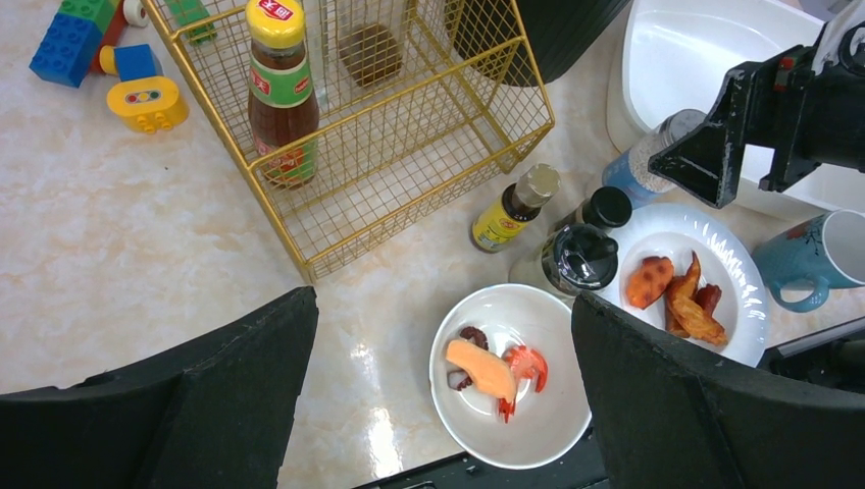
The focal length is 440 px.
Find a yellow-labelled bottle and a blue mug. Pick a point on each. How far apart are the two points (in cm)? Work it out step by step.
Yellow-labelled bottle: pixel (500, 223), depth: about 40.8 cm
Blue mug: pixel (809, 259), depth: about 46.2 cm
Difference across the image: about 33.8 cm
Depth difference = 46.2 - 40.8 = 5.4 cm
Distance = sqrt(difference across the image^2 + depth difference^2) = sqrt(33.8^2 + 5.4^2) = 34.2 cm
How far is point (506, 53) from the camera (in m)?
0.440
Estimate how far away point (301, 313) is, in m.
0.134
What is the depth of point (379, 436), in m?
0.413
